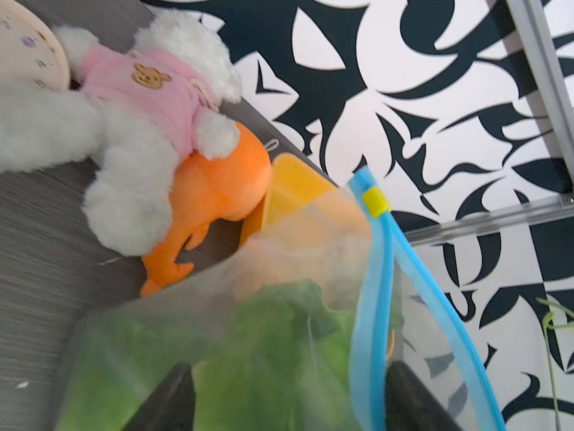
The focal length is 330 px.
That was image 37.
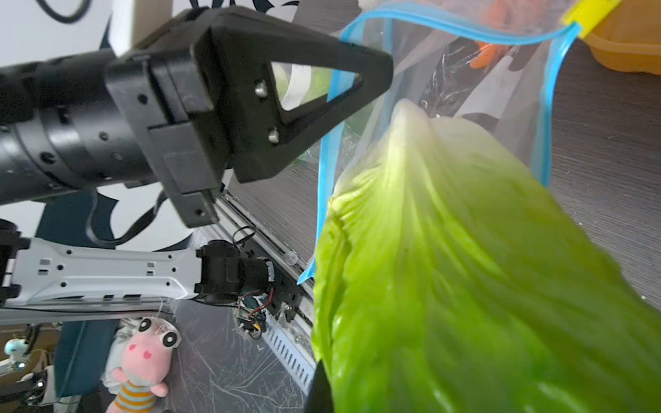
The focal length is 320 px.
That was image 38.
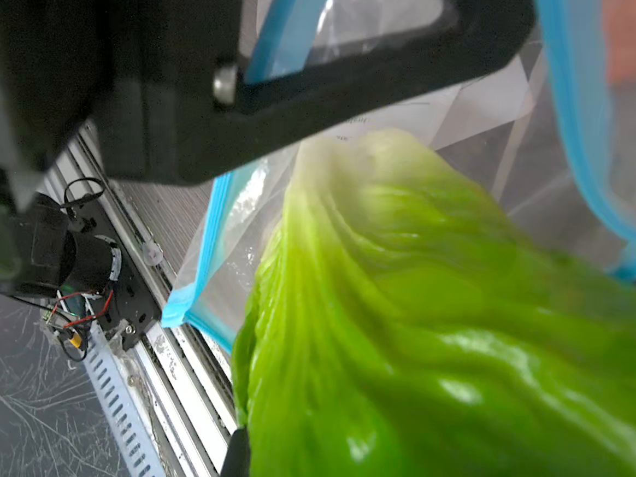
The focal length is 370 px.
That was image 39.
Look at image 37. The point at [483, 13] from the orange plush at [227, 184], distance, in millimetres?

Taking depth into account, the point at [483, 13] and the orange plush at [227, 184] are 404 millimeters apart.

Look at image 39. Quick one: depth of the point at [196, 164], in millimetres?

Looking through the camera, the point at [196, 164] is about 67 millimeters away.

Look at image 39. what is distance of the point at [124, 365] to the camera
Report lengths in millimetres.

The z-distance from the camera to the point at [124, 365] is 377 millimeters.

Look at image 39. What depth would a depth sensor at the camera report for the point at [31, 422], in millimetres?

The camera sees the point at [31, 422] at a depth of 399 millimeters.

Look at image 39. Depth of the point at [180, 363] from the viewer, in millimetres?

Relative to the camera, the point at [180, 363] sits at a depth of 362 millimeters.

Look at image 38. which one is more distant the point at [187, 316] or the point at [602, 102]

From the camera's viewpoint, the farther of the point at [187, 316] and the point at [602, 102] is the point at [187, 316].

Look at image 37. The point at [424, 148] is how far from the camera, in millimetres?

The point at [424, 148] appears at a camera distance of 658 millimeters.

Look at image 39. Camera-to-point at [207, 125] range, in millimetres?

The camera sees the point at [207, 125] at a depth of 64 millimeters.

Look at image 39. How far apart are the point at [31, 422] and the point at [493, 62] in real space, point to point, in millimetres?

The distance separating the point at [31, 422] and the point at [493, 62] is roughly 552 millimeters.

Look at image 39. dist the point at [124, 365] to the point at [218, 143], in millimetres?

The distance of the point at [124, 365] from the point at [218, 143] is about 393 millimeters.

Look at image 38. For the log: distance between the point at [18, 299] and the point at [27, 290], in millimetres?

The estimated distance from the point at [27, 290] to the point at [18, 299] is 11 millimeters.

